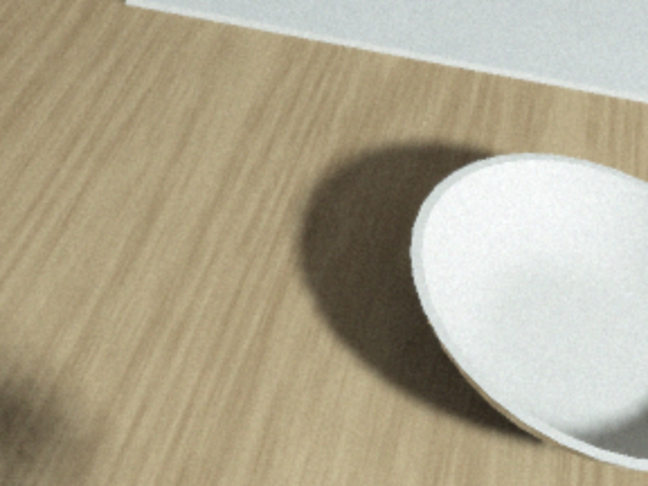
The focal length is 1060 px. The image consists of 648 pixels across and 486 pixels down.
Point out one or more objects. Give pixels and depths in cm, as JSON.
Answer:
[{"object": "bowl", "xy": [601, 313], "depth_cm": 29.7}]

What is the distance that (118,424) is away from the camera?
0.24 m

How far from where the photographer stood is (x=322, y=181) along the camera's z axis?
31.4 cm

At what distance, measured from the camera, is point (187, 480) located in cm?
23.4

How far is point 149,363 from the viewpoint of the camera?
254mm

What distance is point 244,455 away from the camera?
242 millimetres

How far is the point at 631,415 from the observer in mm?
273

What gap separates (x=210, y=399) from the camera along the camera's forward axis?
25.1 centimetres
